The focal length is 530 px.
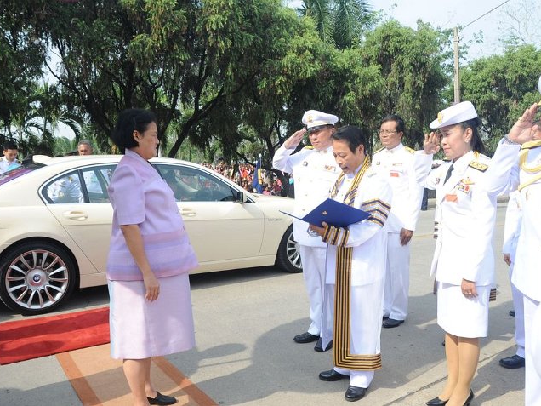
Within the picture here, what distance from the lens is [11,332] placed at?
15.5 feet

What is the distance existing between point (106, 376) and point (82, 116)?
44.4ft

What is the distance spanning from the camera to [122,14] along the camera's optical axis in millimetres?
12949

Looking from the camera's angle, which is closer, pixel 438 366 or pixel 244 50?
pixel 438 366

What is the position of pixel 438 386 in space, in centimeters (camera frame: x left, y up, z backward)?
(-113, -124, -354)

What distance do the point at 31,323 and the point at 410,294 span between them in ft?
13.0

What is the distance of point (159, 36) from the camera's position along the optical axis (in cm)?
1212

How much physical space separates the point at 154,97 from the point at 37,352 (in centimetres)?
1230

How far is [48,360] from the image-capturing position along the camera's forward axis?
4.12 m

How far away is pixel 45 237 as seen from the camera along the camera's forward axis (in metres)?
5.28

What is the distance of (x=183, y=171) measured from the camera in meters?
6.19

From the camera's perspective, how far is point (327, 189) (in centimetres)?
435

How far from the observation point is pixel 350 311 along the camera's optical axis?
133 inches

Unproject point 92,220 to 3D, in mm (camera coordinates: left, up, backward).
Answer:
(1825, -183, -5451)

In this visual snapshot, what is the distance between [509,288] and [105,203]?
15.3 feet

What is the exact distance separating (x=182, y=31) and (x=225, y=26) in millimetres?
1038

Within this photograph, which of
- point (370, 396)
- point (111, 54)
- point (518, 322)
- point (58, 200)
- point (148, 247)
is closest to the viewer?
point (148, 247)

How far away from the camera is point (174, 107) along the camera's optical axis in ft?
50.2

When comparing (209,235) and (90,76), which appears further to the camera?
(90,76)

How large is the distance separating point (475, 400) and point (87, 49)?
443 inches

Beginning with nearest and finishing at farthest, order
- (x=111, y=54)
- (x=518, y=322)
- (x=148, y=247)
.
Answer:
(x=148, y=247)
(x=518, y=322)
(x=111, y=54)

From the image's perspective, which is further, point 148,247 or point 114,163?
point 114,163

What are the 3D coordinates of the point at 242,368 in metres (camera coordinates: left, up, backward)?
(0.20, -1.23, -3.92)
